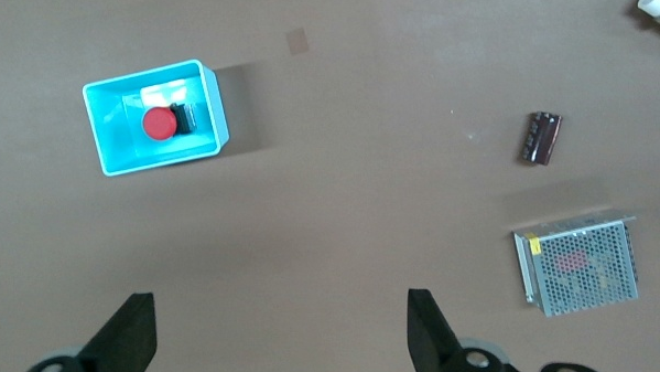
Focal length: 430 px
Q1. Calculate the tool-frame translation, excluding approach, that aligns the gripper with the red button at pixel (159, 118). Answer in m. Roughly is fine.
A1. left: 0.16, up: 0.06

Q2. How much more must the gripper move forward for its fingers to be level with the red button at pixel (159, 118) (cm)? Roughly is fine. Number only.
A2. 32

